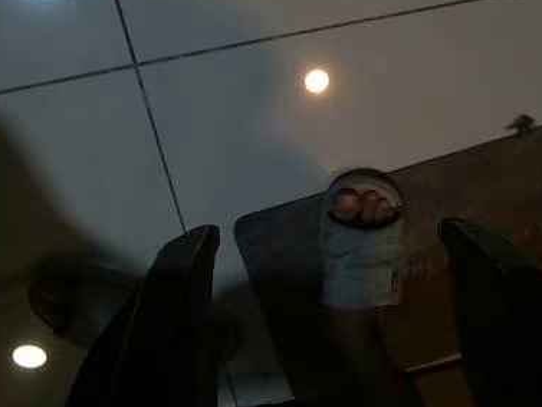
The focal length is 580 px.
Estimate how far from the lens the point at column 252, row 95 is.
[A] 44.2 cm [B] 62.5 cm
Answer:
B
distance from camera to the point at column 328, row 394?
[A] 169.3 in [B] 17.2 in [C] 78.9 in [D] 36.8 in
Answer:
D
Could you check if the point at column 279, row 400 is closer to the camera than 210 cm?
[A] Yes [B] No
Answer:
A
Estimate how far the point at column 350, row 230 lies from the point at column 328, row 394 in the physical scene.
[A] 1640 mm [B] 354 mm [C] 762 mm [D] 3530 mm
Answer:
B
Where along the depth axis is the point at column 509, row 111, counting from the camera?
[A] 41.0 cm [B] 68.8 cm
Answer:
B
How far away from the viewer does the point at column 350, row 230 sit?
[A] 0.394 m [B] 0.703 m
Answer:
B
